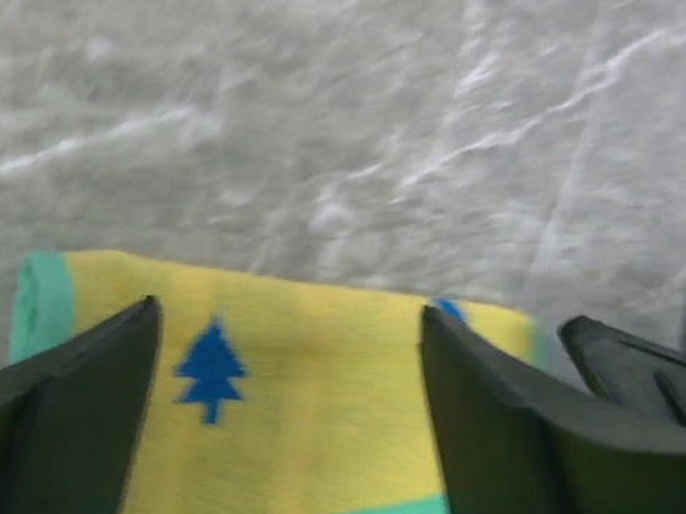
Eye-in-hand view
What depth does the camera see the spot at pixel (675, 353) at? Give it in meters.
Its depth is about 0.243 meters.
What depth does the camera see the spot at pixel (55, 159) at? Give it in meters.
Its depth is about 0.172 meters.
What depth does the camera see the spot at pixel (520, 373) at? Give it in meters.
Its depth is about 0.099 meters.
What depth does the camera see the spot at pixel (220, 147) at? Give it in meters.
Its depth is about 0.206 meters.
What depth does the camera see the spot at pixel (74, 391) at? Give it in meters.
Its depth is about 0.096 meters.
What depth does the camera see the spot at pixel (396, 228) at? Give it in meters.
Its depth is about 0.262 meters.
